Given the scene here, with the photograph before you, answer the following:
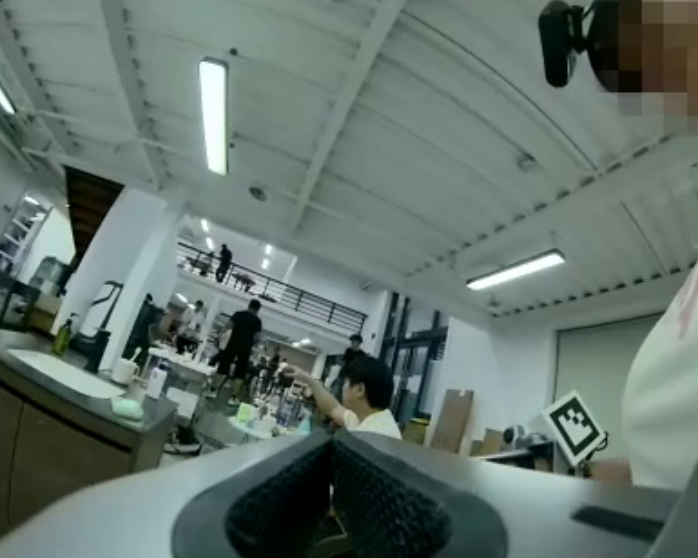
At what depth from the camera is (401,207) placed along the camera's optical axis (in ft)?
8.973

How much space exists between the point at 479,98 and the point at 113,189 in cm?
466.5

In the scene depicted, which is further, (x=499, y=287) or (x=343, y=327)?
(x=343, y=327)

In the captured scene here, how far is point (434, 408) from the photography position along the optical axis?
4.732m

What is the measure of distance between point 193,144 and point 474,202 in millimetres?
2881

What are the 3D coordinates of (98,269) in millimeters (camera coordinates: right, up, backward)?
(-3298, 181, -2805)

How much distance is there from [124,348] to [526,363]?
5.495m

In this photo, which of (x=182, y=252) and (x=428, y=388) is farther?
(x=428, y=388)

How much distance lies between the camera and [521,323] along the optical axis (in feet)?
13.195

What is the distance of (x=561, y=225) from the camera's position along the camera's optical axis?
219.7 centimetres

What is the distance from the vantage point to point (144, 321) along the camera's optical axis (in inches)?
126.02

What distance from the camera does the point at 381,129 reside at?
1.951m

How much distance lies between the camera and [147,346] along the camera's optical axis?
3185 mm

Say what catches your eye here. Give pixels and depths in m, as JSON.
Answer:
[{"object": "soap", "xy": [131, 410], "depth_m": 0.586}]

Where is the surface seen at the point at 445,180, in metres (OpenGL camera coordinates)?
(0.825, 0.847, -2.242)

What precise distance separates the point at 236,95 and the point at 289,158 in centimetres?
75.5

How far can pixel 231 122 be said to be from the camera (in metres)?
2.167

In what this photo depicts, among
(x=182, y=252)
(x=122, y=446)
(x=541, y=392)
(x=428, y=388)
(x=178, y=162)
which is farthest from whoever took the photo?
(x=428, y=388)
